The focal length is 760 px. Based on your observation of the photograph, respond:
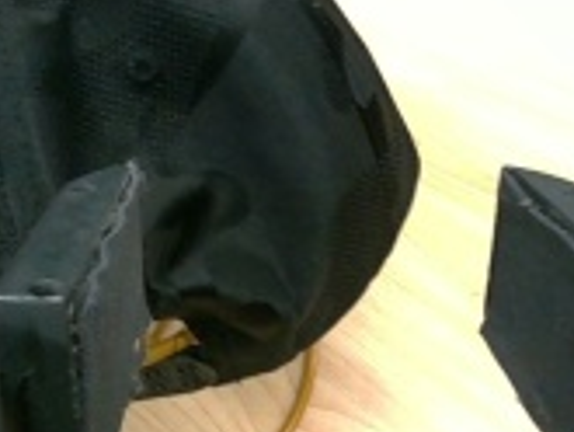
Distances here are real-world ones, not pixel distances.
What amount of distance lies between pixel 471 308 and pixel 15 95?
0.289 meters

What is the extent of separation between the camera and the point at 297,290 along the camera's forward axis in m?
0.182

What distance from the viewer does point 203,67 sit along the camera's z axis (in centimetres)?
16.5

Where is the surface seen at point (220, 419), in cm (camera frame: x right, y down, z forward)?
(-3.1, 9.4, 35.7)

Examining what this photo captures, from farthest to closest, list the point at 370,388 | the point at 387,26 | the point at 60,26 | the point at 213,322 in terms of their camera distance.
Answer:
the point at 387,26, the point at 370,388, the point at 213,322, the point at 60,26

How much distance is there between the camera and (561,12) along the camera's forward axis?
0.492m

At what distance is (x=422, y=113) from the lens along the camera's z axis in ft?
1.474

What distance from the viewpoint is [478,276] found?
0.394m

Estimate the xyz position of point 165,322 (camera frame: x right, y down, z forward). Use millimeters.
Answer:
(-28, 25, 177)

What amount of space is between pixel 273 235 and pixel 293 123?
0.026 m

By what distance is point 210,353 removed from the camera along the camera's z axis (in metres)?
0.188

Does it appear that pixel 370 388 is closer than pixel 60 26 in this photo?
No

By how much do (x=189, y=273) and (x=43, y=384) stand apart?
0.311ft

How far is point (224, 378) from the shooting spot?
0.649 ft

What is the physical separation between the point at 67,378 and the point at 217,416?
0.974 feet

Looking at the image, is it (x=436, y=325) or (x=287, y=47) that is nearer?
(x=287, y=47)

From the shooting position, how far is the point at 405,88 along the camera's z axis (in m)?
0.459

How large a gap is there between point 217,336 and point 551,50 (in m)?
0.368

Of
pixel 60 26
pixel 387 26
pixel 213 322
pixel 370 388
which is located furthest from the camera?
pixel 387 26

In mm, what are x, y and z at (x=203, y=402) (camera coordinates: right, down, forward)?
(-40, 87, 360)

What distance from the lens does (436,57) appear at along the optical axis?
18.60 inches

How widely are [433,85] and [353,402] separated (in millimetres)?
203

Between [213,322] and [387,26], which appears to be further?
[387,26]
